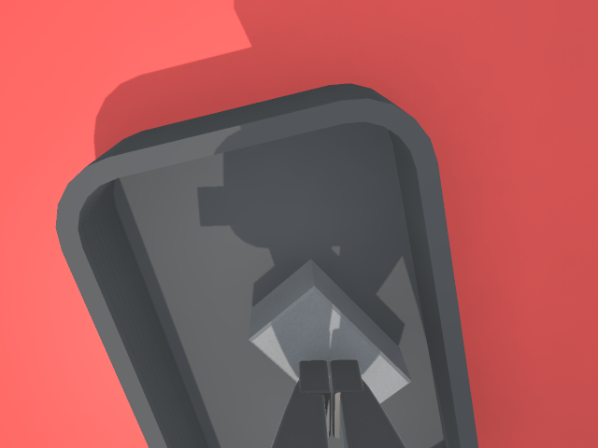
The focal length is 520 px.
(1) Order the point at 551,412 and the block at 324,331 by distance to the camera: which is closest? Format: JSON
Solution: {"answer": "block at 324,331"}
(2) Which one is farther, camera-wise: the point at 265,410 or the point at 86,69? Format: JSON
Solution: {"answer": "point at 265,410"}
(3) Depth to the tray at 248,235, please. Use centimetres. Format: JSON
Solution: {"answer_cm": 18.7}
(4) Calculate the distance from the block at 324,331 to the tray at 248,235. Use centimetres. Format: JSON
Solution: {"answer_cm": 4.3}
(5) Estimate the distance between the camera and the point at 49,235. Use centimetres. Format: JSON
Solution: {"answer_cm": 18.8}
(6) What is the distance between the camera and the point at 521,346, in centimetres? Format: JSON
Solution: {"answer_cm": 21.2}
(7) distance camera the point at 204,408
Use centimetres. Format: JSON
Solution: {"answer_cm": 21.4}
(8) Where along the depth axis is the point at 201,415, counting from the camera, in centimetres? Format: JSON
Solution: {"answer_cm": 21.6}
